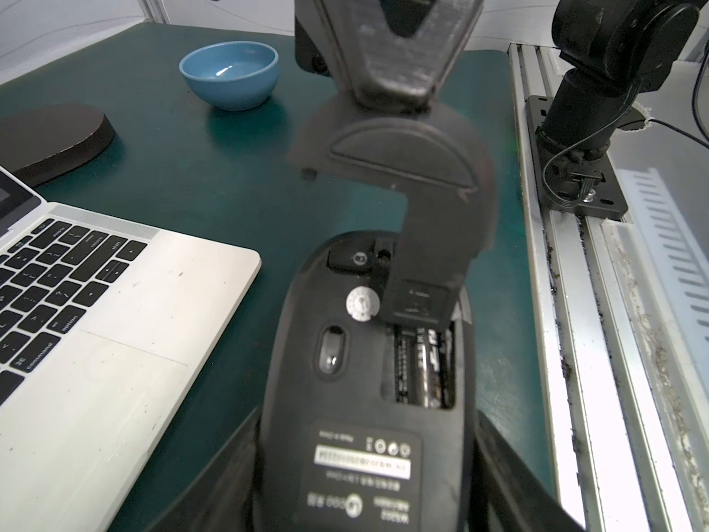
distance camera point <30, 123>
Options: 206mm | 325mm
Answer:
325mm
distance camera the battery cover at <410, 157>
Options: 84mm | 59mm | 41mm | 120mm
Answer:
59mm
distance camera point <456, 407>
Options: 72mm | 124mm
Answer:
72mm
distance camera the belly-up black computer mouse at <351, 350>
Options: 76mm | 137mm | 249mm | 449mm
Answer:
76mm
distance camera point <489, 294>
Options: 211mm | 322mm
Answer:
211mm
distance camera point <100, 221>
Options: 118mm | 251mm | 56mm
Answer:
251mm
